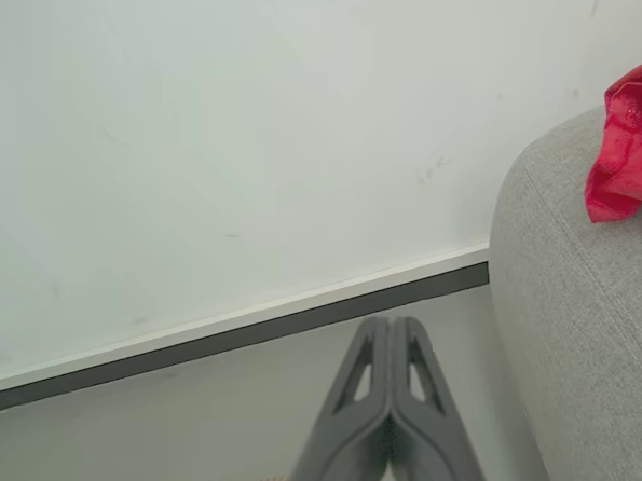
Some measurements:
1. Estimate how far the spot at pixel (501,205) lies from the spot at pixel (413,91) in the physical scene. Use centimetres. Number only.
27
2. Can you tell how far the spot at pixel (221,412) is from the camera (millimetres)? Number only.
767
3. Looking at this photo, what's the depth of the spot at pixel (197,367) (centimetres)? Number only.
87
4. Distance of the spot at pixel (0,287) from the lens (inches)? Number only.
33
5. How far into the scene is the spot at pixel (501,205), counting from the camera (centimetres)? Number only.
43
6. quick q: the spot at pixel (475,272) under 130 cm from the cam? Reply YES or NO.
YES
